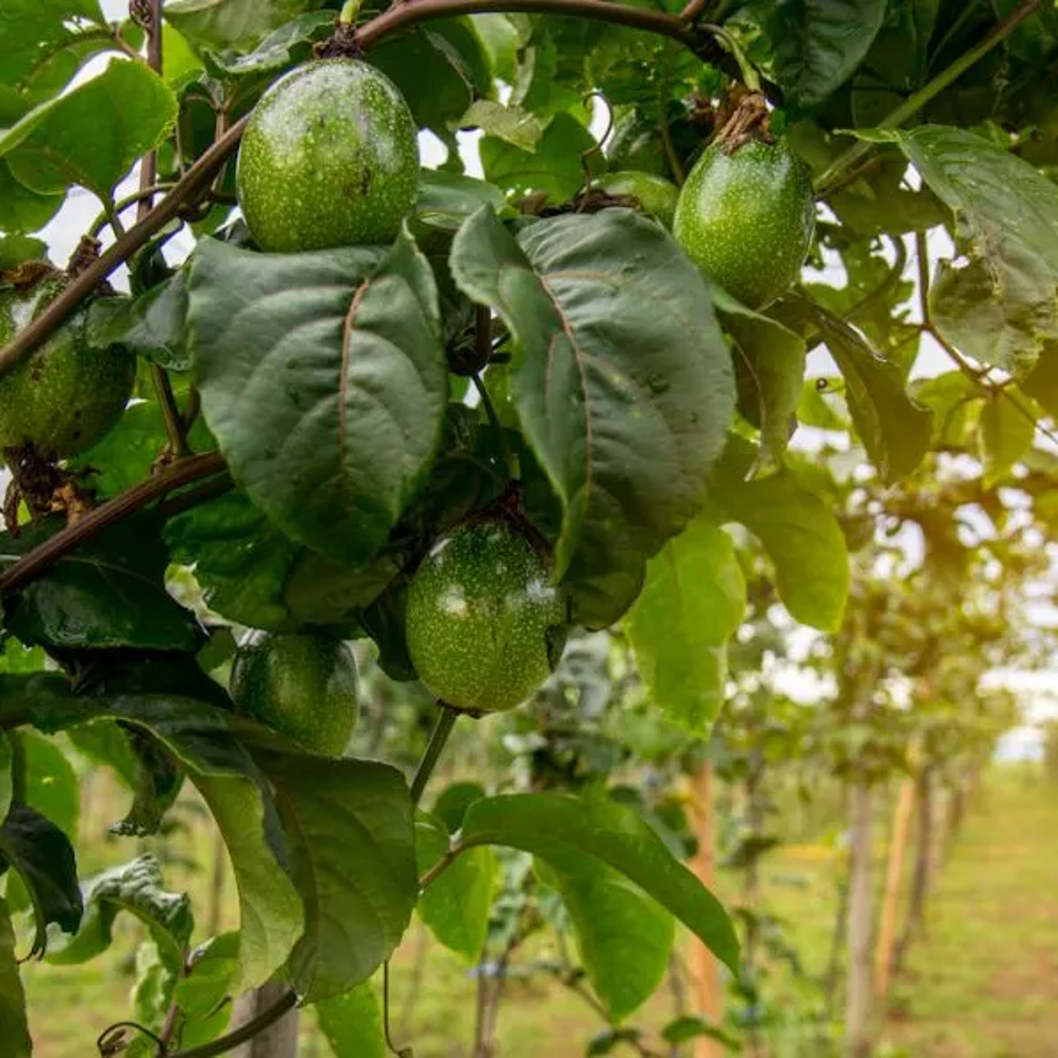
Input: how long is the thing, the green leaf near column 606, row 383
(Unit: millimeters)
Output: 102 mm
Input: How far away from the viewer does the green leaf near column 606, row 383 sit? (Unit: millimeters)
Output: 452 mm
